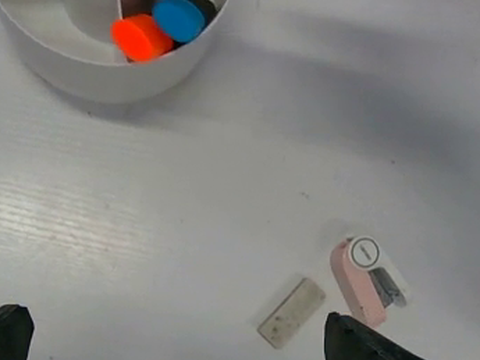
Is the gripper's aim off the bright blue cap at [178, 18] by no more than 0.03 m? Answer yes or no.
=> yes
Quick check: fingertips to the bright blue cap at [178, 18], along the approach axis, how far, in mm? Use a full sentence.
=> Counting only the direction the gripper points, the bright blue cap at [178, 18] is ahead of the jaw tips by 205 mm.
